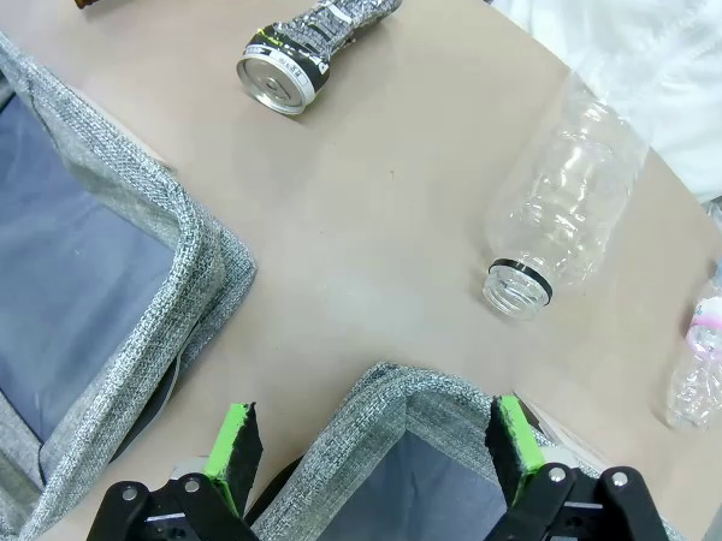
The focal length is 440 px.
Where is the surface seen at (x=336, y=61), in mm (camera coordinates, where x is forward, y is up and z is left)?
(301, 157, 19)

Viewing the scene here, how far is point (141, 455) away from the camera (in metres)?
0.23

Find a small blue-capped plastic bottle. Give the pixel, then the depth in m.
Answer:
[703,342], 0.305 m

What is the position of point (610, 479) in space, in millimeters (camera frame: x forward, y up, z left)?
(83, -49, -59)

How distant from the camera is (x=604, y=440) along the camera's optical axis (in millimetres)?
277

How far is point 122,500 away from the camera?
80 millimetres

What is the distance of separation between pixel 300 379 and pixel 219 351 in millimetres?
52

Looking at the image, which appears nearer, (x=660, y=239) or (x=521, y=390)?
(x=521, y=390)

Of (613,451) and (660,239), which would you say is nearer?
(613,451)

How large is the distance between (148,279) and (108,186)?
0.07 metres

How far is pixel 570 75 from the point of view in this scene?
1.104 feet

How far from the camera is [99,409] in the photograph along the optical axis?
147 mm

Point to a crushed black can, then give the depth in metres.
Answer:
(312, 49), 0.250 metres

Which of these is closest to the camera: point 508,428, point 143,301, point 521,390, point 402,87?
point 508,428

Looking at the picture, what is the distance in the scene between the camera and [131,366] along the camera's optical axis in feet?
0.49

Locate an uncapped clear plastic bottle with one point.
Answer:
[564,192]

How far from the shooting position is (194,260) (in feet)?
0.51

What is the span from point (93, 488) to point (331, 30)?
1.119 ft

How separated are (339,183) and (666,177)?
0.31m

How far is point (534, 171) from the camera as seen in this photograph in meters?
0.31
